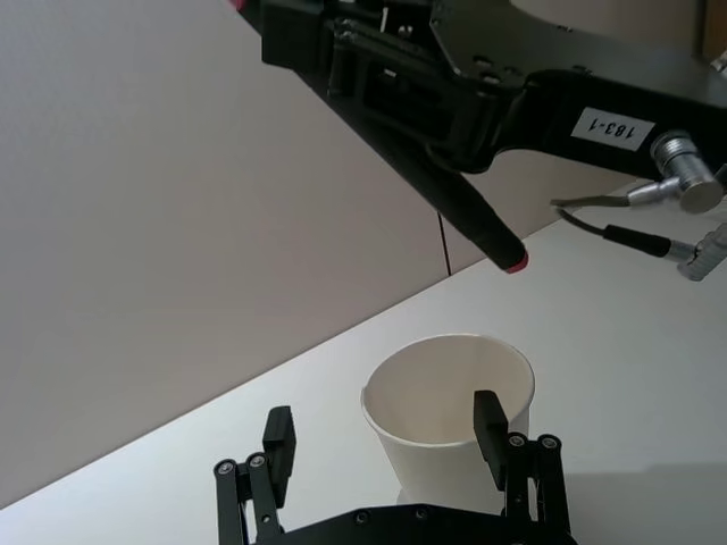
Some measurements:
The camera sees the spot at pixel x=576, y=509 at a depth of 27 cm.
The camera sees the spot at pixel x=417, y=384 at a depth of 25 cm.
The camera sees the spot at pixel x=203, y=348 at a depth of 43 cm.
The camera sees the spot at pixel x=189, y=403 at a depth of 44 cm.
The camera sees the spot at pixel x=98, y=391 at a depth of 39 cm.
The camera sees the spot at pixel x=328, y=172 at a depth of 46 cm.
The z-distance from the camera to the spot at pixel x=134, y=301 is 39 cm.
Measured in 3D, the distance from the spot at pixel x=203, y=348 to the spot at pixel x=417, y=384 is 26 cm.
